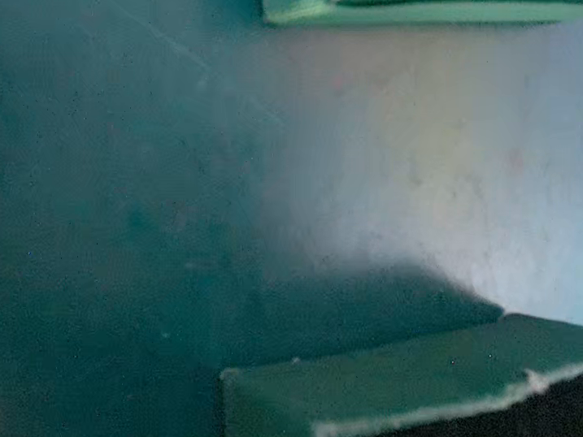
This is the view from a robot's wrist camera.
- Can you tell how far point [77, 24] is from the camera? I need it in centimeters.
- About 7.3cm.
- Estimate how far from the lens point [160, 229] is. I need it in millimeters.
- It's 85mm away.
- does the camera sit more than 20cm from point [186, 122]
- No
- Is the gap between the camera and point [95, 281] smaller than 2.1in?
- No
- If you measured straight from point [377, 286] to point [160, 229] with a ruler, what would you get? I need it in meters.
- About 0.047m apart.
